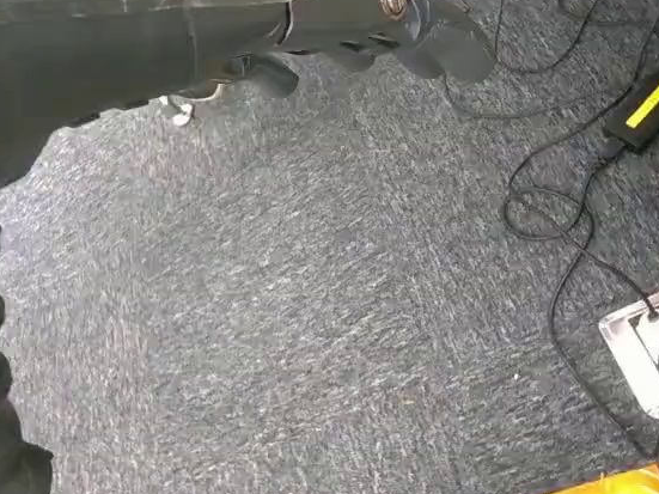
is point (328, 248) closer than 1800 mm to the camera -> yes
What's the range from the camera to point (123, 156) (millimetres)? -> 1141 mm
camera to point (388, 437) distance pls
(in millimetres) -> 634 mm
